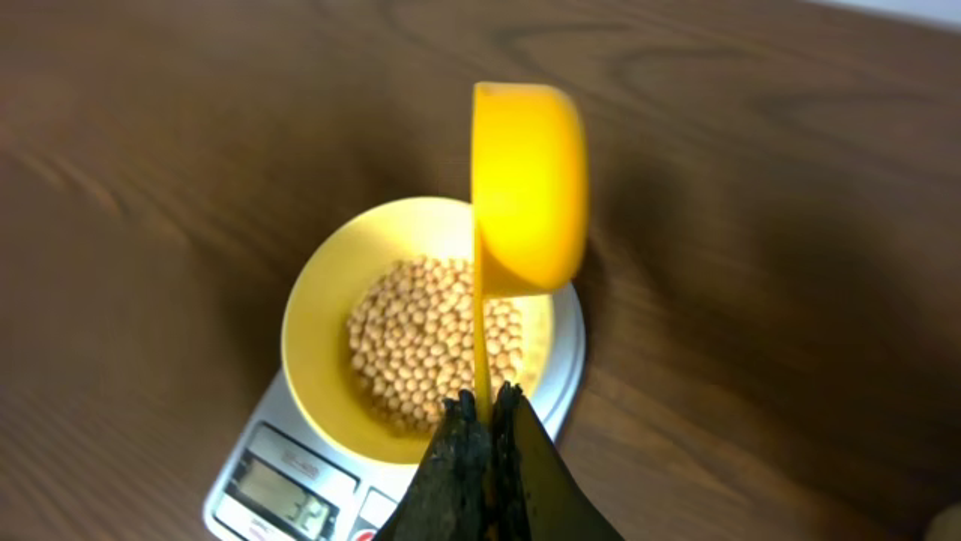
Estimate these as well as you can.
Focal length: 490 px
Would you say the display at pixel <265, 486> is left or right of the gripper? Left.
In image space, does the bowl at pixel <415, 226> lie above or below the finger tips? Above.
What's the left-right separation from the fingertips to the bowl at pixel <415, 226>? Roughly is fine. Left 31 mm.
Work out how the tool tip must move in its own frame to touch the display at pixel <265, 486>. Left 112 mm, down 140 mm, forward 112 mm.
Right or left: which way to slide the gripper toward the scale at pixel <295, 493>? Left.
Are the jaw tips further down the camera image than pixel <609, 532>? No.
